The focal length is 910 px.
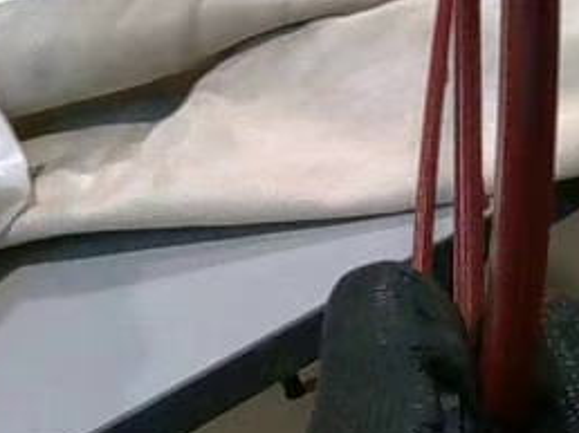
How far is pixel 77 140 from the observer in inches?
13.56

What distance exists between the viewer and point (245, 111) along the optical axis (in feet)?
1.018

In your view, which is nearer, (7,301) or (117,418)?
(117,418)

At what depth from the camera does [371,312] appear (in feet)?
0.249

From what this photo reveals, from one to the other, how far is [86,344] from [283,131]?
0.304ft

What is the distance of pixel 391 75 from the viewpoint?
0.980ft

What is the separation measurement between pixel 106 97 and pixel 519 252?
30.5cm

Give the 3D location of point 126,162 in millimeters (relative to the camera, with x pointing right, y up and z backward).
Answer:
(-53, 17, -310)

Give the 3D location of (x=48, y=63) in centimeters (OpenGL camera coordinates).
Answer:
(-8.5, 5.4, -33.7)

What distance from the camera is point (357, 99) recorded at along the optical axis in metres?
0.298

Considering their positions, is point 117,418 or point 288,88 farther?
point 288,88

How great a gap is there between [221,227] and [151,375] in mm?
60

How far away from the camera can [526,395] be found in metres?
0.071

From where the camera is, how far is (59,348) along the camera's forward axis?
253 millimetres

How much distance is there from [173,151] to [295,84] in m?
0.047

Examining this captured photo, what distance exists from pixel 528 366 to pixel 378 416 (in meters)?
0.014

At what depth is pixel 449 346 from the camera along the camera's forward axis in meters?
0.071

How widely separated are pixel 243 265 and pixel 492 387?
0.193 meters

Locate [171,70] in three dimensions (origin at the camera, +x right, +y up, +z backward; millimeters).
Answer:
(-42, 52, -336)

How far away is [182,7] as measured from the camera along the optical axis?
12.82 inches
